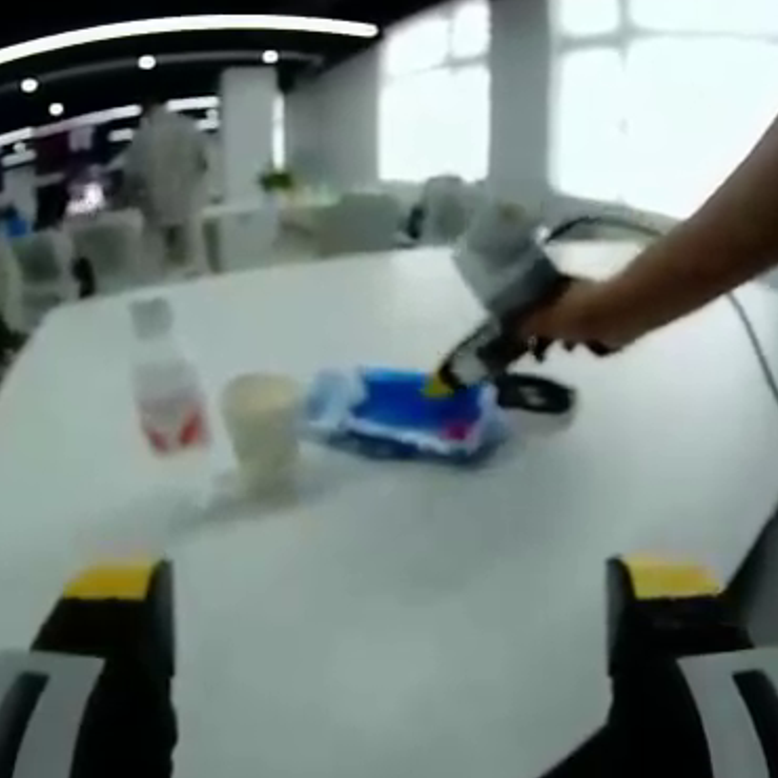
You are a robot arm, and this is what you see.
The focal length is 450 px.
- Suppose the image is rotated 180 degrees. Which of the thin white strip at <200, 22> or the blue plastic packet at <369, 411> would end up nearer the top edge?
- The blue plastic packet.
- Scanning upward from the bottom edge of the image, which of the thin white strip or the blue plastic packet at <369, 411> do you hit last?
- The thin white strip.
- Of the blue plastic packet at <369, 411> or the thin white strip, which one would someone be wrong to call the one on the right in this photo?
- The thin white strip.
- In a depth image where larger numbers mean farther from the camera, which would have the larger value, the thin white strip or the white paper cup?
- The thin white strip.
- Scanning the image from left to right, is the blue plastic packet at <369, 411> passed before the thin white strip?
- No.
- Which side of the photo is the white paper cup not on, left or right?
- Right.
